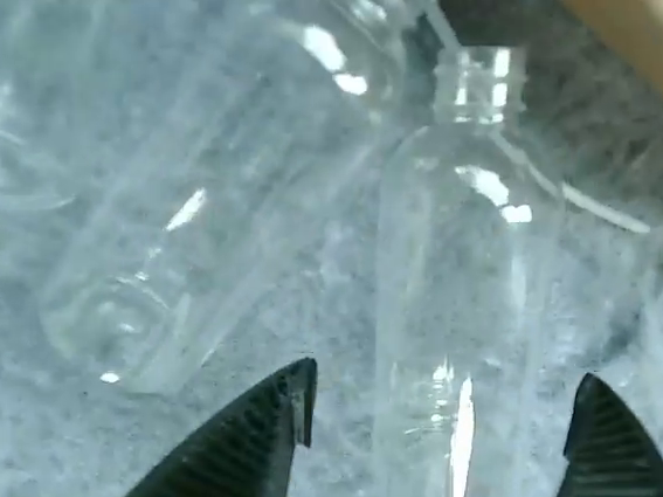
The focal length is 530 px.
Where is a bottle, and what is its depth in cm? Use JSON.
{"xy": [469, 225], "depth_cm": 14.0}
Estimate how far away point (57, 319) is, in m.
0.152
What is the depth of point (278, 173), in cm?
13.7
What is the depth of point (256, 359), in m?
0.156
